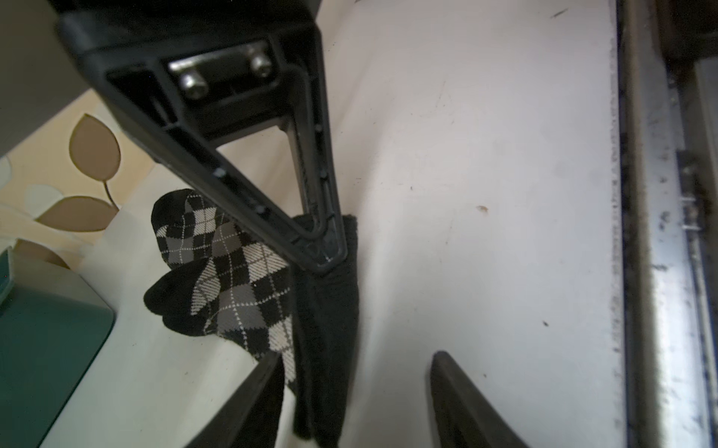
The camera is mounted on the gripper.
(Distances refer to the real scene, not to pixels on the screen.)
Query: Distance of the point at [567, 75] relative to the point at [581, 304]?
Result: 121 mm
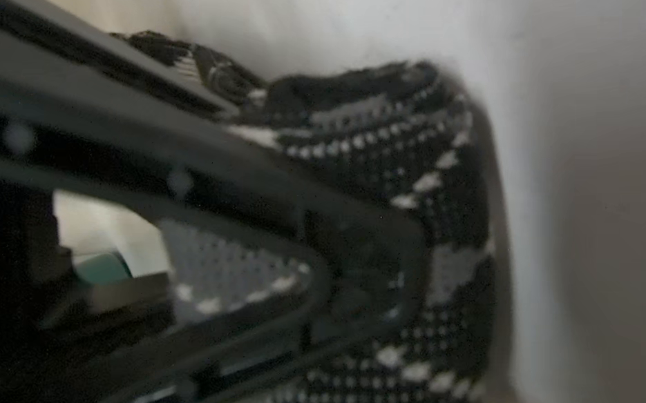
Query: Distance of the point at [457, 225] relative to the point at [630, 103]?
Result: 27 mm
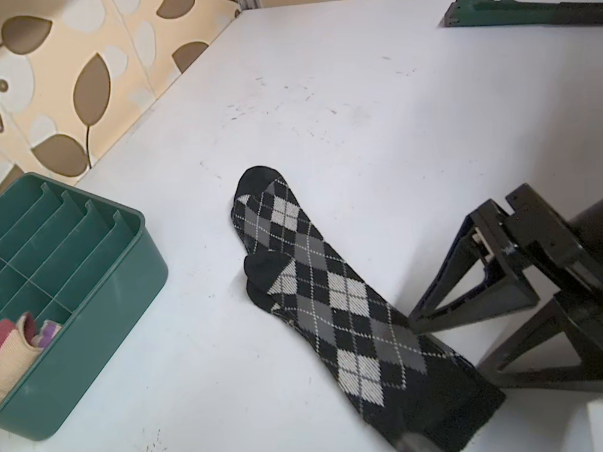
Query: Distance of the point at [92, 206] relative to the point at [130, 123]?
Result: 340 mm
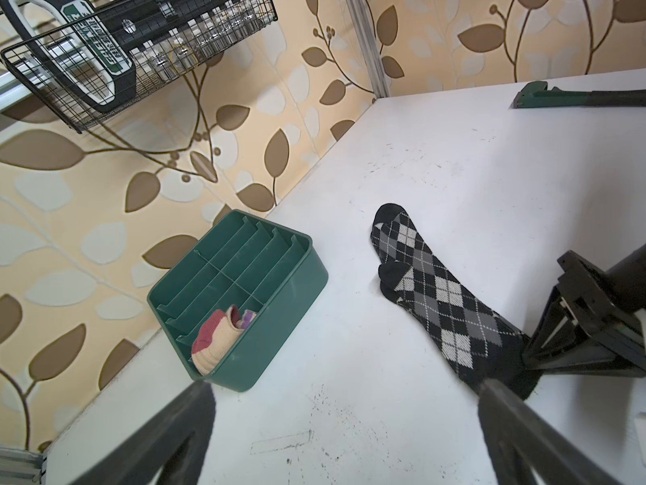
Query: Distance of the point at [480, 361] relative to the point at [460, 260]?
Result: 135 mm
